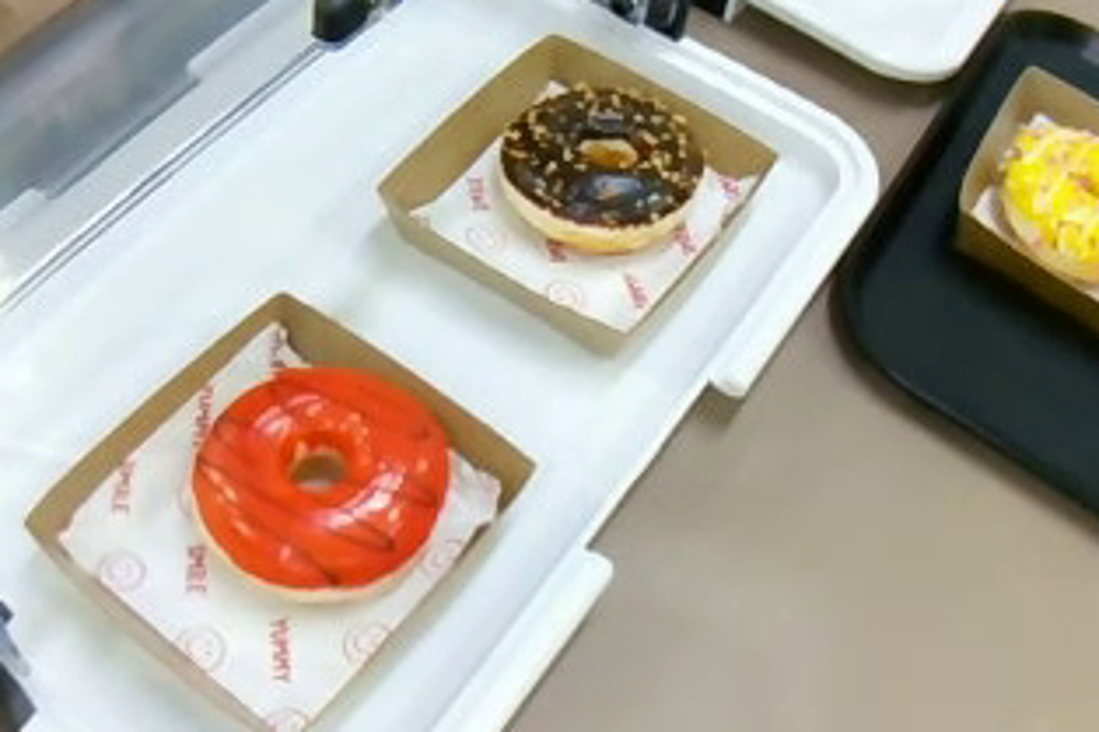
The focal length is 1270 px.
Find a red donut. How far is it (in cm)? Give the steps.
Location: (323, 474)
Opposite edges: (194, 481), (446, 481)
Apparent size = 446 - 194 = 252 px
Actual size ≈ 9.3 cm
Depth = focal length × actual size / apparent size = 1270 × 9.3 / 252 = 46.9 cm
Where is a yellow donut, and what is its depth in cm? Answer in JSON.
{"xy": [1086, 211], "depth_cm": 56.3}
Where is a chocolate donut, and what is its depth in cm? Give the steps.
Location: (596, 162)
Opposite edges: (502, 168), (701, 168)
Apparent size = 701 - 502 = 199 px
Actual size ≈ 9.3 cm
Depth = focal length × actual size / apparent size = 1270 × 9.3 / 199 = 59.4 cm
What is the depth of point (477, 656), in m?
0.45
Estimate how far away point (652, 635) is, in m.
0.48
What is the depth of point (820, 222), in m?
0.56
